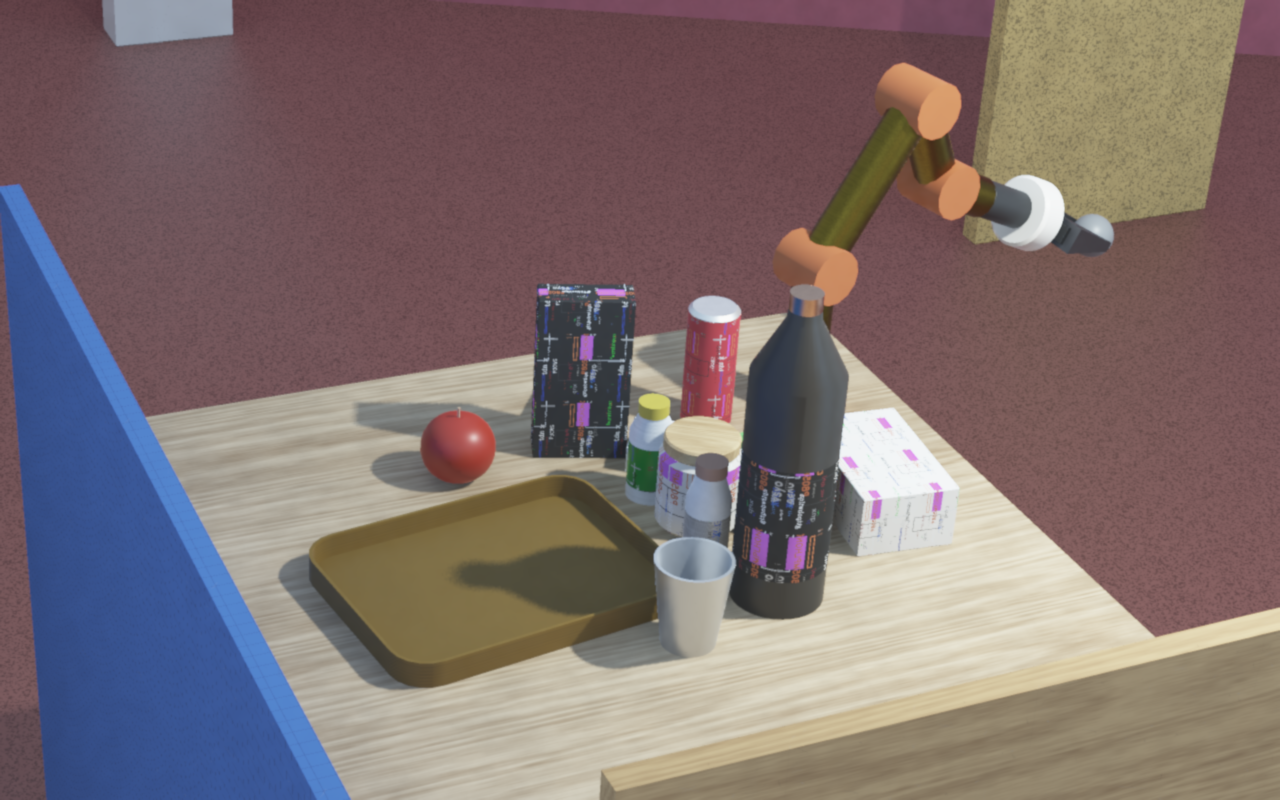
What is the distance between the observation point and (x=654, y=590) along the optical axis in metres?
2.200

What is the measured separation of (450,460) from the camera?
7.569 feet

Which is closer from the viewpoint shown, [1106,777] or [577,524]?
[1106,777]

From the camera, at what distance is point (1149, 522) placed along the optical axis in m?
3.829

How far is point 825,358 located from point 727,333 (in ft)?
1.140

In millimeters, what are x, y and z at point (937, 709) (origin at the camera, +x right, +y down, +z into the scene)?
(174, 181, 1400)

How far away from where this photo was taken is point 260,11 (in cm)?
556.5

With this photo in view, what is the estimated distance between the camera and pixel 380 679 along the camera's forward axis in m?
2.061

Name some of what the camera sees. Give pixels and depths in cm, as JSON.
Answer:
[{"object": "can", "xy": [710, 358], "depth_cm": 241.6}]

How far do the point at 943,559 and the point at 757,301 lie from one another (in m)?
2.171

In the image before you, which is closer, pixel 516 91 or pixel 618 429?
pixel 618 429

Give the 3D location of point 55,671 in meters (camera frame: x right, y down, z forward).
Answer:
(-0.586, 0.272, 2.404)

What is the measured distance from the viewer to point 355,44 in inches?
213.39

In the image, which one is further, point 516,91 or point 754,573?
point 516,91

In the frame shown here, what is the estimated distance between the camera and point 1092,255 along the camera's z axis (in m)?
2.701

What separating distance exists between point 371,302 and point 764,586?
2275 mm

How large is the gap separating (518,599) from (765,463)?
263mm

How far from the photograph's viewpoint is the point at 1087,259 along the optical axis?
183.71 inches
